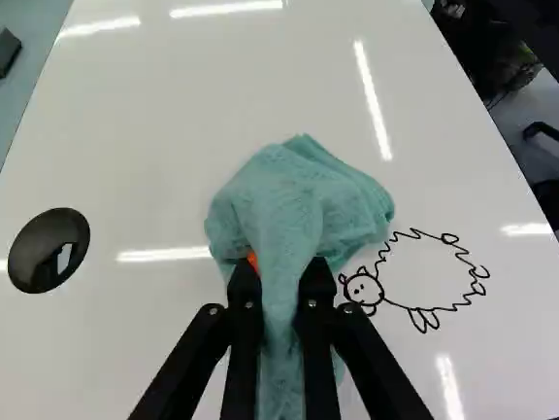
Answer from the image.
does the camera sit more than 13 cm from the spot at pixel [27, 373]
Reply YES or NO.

YES

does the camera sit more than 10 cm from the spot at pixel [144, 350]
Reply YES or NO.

YES

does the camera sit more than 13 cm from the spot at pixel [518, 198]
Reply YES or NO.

YES

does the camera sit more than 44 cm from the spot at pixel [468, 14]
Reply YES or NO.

YES

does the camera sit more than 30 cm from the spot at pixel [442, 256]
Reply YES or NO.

NO

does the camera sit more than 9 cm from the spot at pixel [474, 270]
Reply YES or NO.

YES

